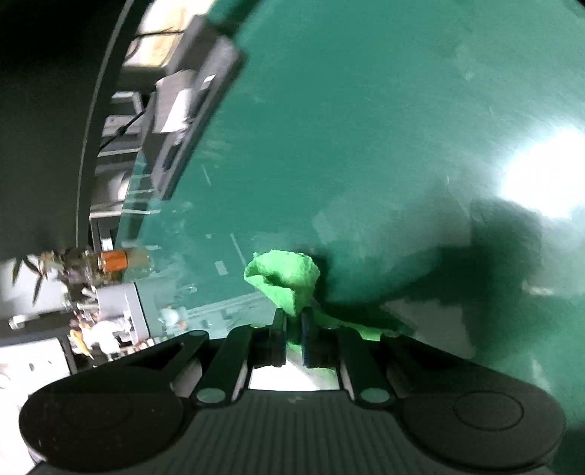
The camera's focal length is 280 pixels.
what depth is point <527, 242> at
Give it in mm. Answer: 99 millimetres
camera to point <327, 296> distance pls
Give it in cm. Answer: 18.5 centimetres
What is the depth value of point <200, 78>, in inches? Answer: 9.9 inches
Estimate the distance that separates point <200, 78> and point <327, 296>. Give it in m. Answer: 0.251 metres
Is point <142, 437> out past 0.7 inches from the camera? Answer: yes
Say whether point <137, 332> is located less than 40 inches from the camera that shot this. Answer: yes
